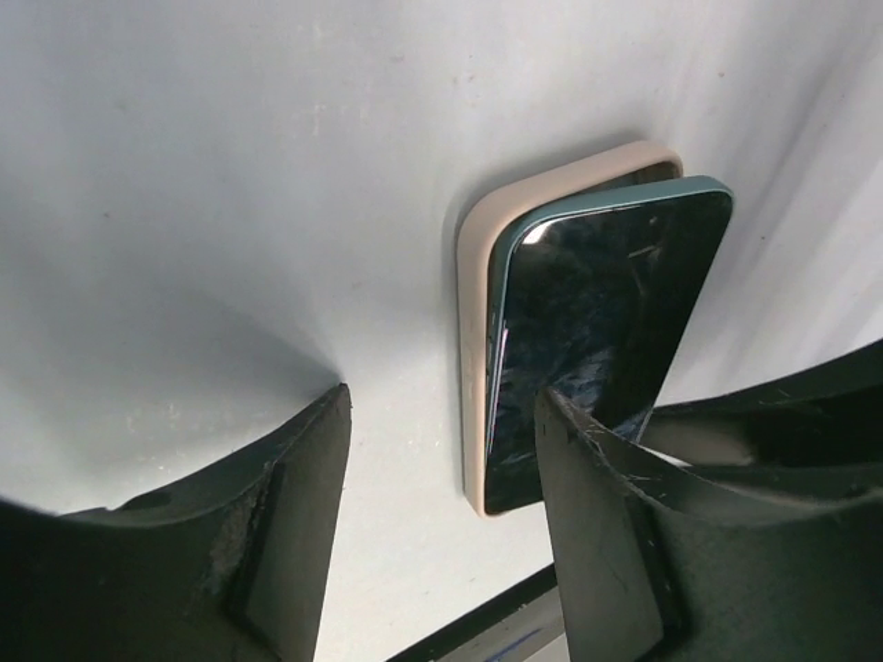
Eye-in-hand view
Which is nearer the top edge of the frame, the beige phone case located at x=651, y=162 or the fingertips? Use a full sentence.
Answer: The beige phone case located at x=651, y=162 is nearer the top of the frame than the fingertips.
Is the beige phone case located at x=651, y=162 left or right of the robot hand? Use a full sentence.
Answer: The beige phone case lies to the gripper's right.
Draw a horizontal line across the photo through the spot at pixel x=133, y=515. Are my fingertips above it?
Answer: Yes.
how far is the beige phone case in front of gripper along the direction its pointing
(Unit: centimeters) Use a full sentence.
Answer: Along where the gripper points, the separation between its tips and the beige phone case is 5.4 cm.
